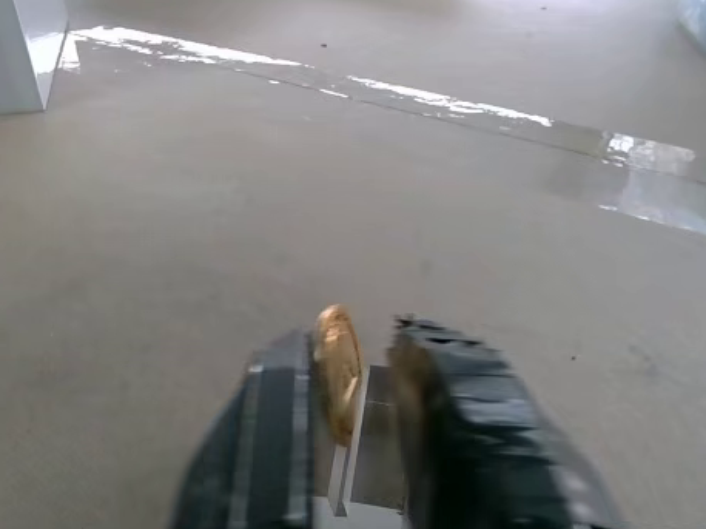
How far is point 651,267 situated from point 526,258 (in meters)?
0.034

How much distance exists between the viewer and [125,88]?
24.8 centimetres

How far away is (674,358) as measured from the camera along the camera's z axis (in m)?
0.142

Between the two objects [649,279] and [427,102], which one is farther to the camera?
[427,102]

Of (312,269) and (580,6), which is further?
(580,6)

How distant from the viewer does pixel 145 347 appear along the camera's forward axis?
13.3cm

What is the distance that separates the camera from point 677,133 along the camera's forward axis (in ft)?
0.780

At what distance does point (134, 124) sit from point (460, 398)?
0.190m

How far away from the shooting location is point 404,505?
0.328 ft

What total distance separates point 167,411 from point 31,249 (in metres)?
0.075

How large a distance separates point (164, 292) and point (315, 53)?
6.78 inches

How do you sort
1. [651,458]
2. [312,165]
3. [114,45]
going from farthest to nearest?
1. [114,45]
2. [312,165]
3. [651,458]

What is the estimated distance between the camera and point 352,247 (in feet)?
0.546

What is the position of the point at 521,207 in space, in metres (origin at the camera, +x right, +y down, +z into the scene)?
(0.050, -0.017, 0.187)

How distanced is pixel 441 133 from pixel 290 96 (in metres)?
0.064

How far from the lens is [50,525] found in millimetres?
98

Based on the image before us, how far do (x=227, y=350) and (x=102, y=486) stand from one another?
4.0cm

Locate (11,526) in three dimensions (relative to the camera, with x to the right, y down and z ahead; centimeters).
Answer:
(-6.0, 4.6, 9.7)

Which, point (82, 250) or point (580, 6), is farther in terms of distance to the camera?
point (580, 6)

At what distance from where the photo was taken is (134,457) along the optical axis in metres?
0.110

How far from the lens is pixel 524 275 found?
16.1 centimetres

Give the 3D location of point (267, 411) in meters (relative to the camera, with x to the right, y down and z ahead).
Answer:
(-0.010, 0.018, 0.072)

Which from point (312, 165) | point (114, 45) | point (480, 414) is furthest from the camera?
point (114, 45)
